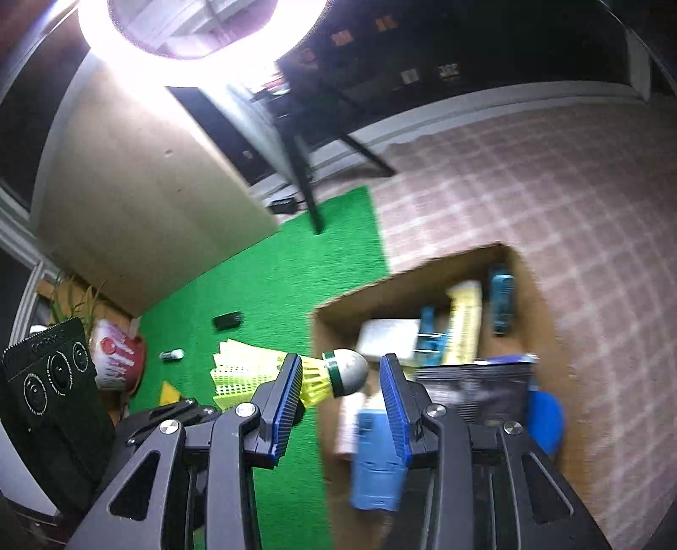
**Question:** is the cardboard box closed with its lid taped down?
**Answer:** no, the cardboard box is open and you can see the things inside it.

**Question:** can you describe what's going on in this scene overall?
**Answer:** a two-fingered gripper is working near an open cardboard box full of assorted items, next to a bright green mat. a glowing ring light stands on a black tripod behind it, and there's a plant pot off to the left. the rest of the surface is covered by a pale checkered cloth, and it looks dark outside the windows.

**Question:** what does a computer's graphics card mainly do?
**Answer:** it mainly renders images and video so they can be shown on a screen.

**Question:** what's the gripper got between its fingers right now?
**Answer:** it has a yellow shuttlecock with a pale rounded tip between its fingers.

**Question:** What's the distance to the spot at pixel column 167, row 205 from the camera position? I need it in cm.
**Answer:** 32.7 cm

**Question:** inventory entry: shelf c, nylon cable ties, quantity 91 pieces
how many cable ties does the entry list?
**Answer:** the entry lists 91 pieces.

**Question:** What's the distance from my viewpoint to the spot @ column 170, row 394? I need it in cm.
**Answer:** 35.4 cm

